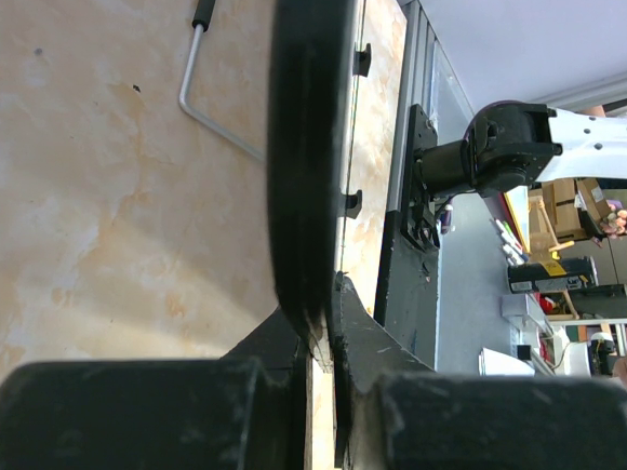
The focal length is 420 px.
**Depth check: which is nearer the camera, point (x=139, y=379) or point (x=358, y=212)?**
point (x=139, y=379)

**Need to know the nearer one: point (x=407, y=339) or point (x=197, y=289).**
point (x=197, y=289)

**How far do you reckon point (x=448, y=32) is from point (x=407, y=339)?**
around 533 millimeters

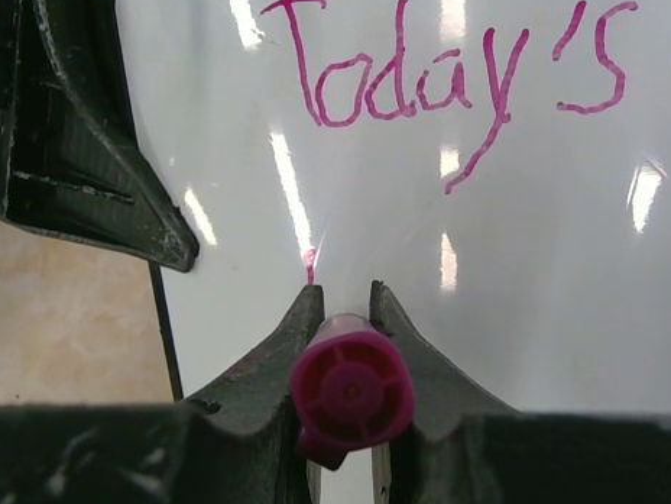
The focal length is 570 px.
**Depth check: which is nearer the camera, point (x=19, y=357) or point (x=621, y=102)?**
point (x=621, y=102)

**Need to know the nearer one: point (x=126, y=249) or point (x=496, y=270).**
point (x=496, y=270)

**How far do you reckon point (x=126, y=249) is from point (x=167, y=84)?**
around 72 millimeters

